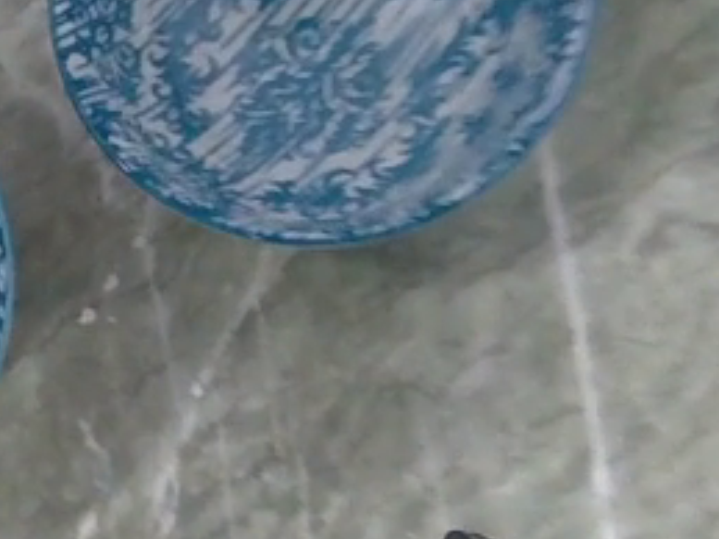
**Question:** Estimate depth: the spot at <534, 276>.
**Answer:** The spot at <534, 276> sits about 294 millimeters away.

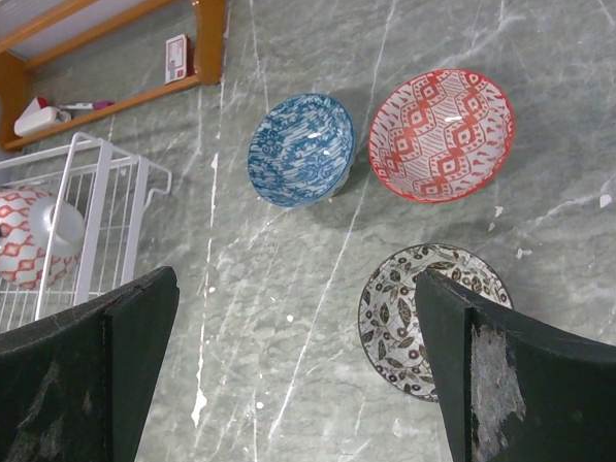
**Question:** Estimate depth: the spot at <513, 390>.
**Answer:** The spot at <513, 390> sits about 81 millimeters away.

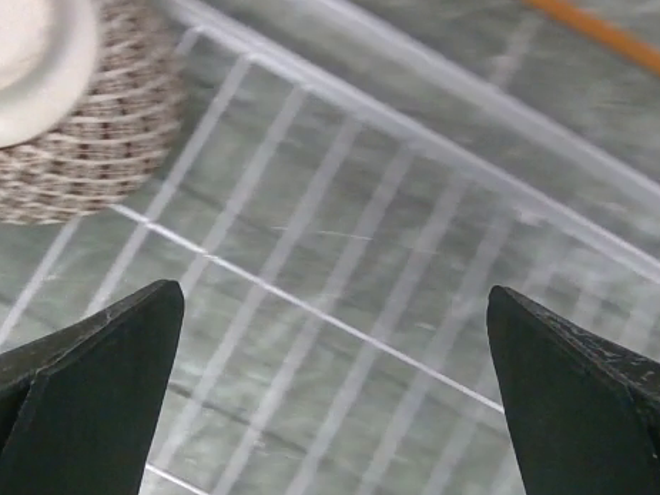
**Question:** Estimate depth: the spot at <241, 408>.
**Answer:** The spot at <241, 408> sits about 270 millimeters away.

